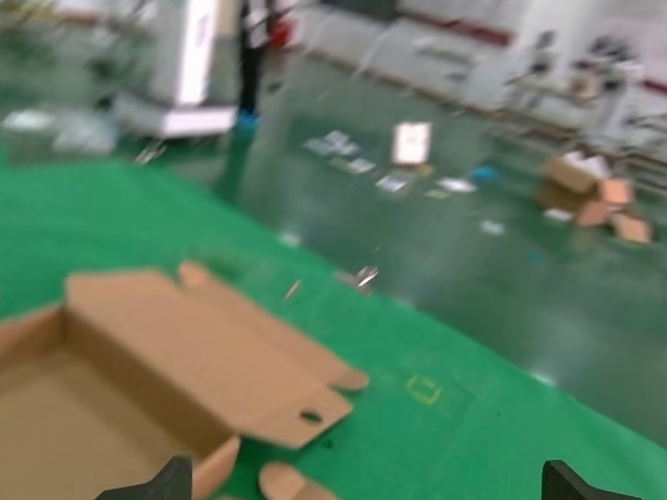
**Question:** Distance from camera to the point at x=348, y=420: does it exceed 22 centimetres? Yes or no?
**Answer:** Yes

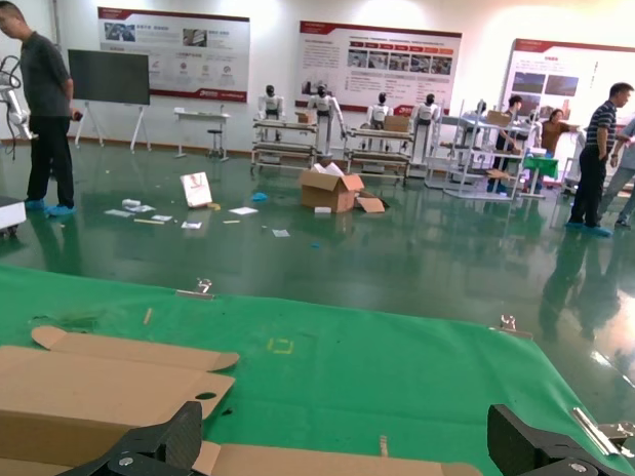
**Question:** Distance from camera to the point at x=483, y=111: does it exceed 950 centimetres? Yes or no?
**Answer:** No

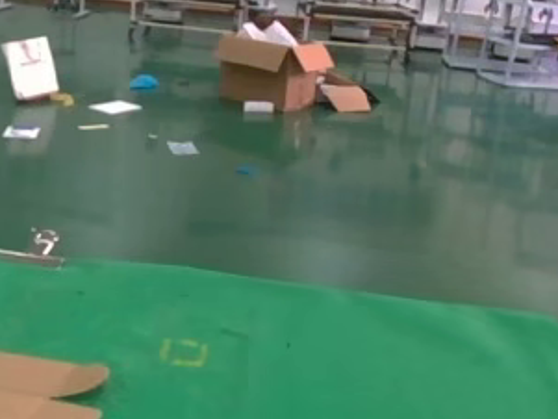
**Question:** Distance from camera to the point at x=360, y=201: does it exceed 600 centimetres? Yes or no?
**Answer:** No

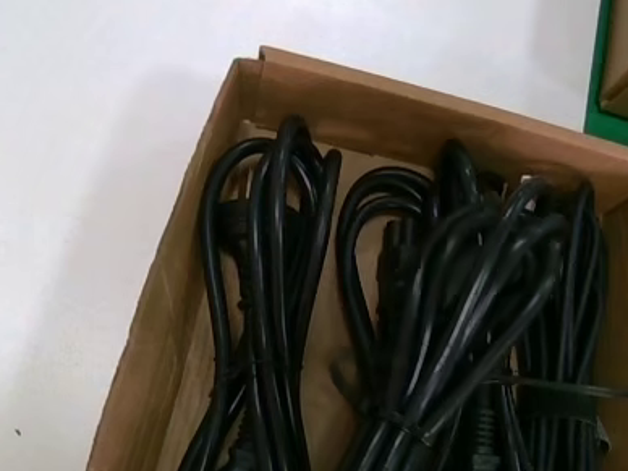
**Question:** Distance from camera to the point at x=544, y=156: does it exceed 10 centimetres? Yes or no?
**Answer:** Yes

